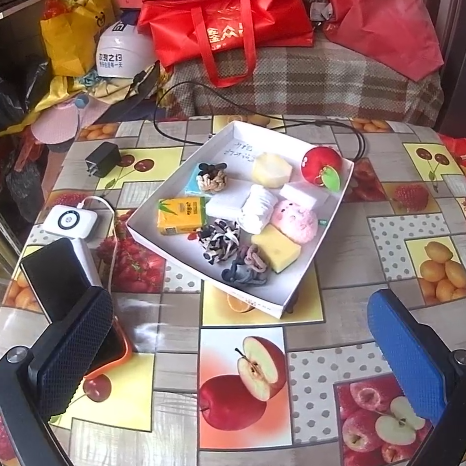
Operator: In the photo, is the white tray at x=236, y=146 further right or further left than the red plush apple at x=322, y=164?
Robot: left
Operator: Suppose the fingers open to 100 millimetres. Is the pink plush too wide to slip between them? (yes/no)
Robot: no
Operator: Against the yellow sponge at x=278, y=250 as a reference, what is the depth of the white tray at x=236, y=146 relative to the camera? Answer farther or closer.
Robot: farther
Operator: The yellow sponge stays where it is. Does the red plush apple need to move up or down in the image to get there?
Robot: down
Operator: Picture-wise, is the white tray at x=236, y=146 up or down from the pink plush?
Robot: up
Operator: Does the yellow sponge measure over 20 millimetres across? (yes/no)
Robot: yes
